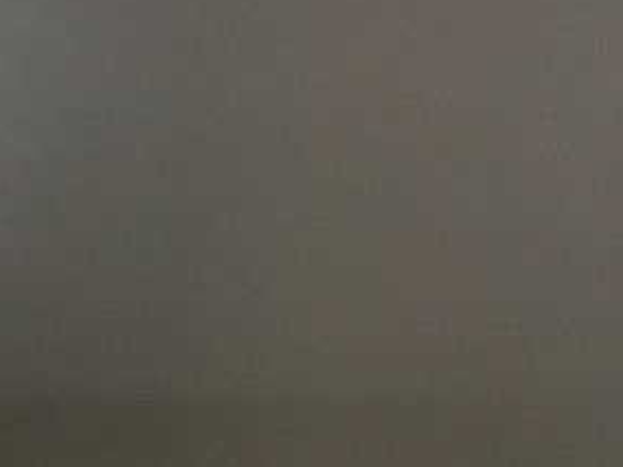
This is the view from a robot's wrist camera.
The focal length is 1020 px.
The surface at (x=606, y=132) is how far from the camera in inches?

About 19.2 inches.

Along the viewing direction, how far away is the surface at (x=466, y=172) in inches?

About 19.4 inches.

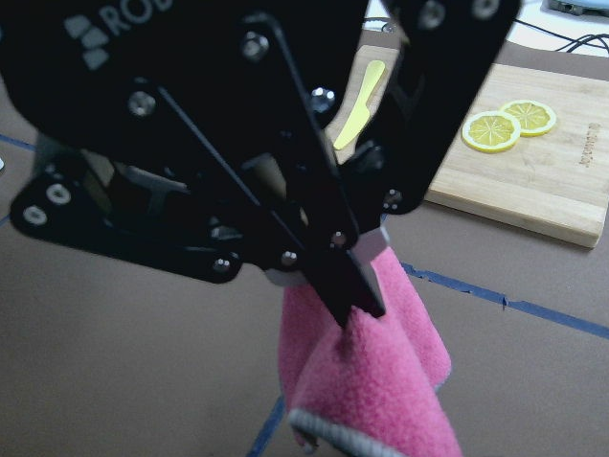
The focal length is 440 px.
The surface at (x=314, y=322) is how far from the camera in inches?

About 6.7 inches.

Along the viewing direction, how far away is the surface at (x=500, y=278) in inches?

About 14.6 inches.

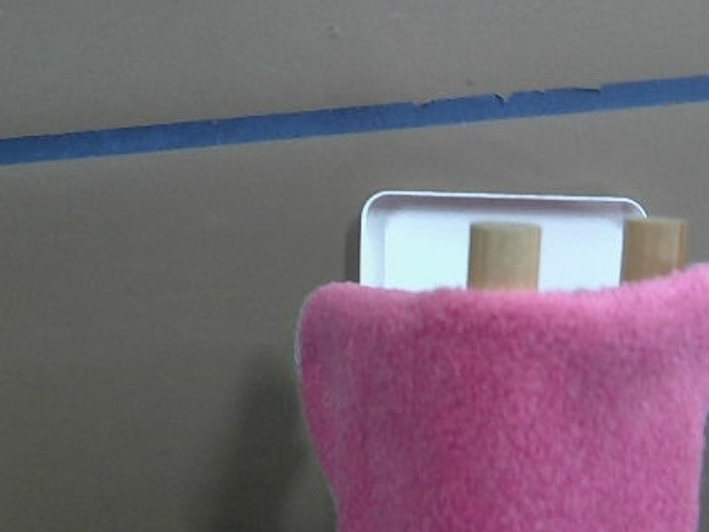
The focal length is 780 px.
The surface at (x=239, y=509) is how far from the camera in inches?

About 12.3 inches.

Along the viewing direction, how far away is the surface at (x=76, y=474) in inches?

About 12.4 inches.

